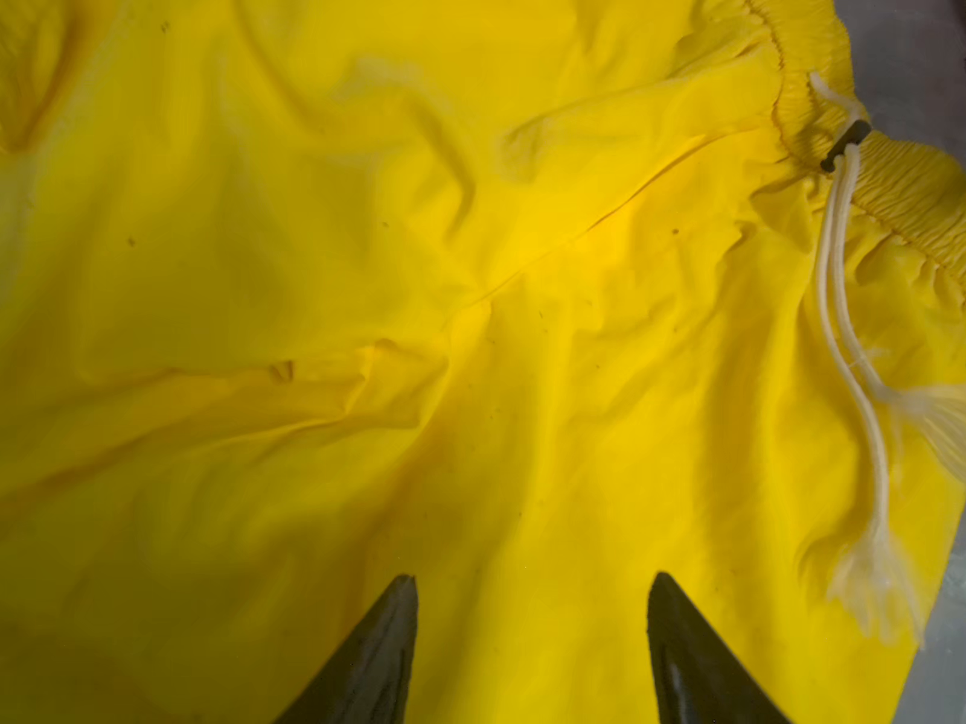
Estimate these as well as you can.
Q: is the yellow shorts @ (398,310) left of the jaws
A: Yes
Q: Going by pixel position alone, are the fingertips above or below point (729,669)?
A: Above
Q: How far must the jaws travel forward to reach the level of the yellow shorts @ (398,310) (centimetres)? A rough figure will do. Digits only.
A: 9
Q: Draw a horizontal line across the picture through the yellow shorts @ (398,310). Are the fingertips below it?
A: Yes
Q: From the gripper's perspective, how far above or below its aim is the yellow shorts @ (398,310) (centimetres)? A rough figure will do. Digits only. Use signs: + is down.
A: -3
